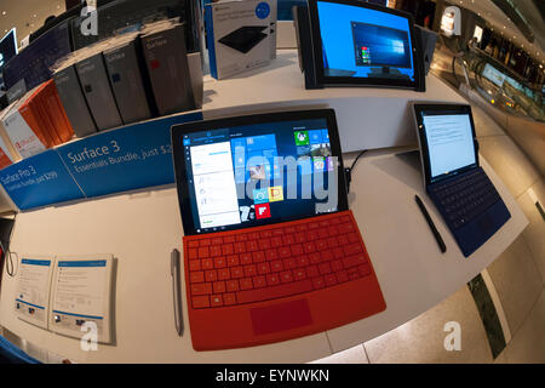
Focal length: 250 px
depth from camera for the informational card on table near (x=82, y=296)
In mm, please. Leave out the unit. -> 362
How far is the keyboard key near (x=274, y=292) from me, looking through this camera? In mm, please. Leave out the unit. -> 348
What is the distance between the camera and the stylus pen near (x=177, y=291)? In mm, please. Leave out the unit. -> 355
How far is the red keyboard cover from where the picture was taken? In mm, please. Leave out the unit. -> 356
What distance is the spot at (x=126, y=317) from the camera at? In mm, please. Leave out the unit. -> 346
